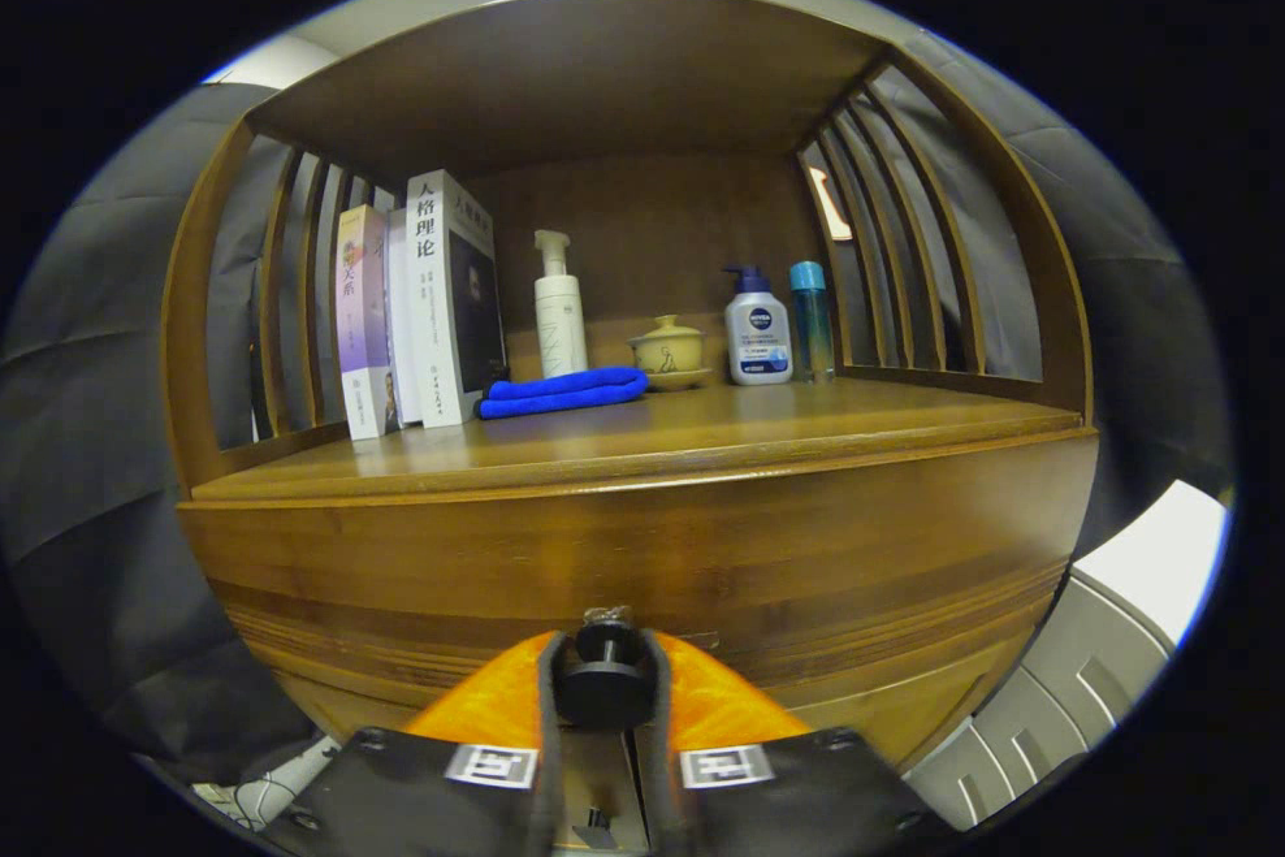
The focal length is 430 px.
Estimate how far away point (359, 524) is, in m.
0.152
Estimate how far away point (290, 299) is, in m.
0.269
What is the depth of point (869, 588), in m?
0.145
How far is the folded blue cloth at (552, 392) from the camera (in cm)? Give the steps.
True size ~ 13.5 cm
Endpoints: (480, 402), (648, 380)
Size in the image = sqrt((648 - 480)**2 + (402 - 380)**2) = 169 px
Distance = focal length * true size / size in the image = 430 * 13.5 / 169 = 34.3 cm
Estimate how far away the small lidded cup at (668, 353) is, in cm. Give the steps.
True size ~ 6.5 cm
Endpoints: (635, 358), (702, 348)
Size in the image = sqrt((702 - 635)**2 + (358 - 348)**2) = 68 px
Distance = focal length * true size / size in the image = 430 * 6.5 / 68 = 41.1 cm
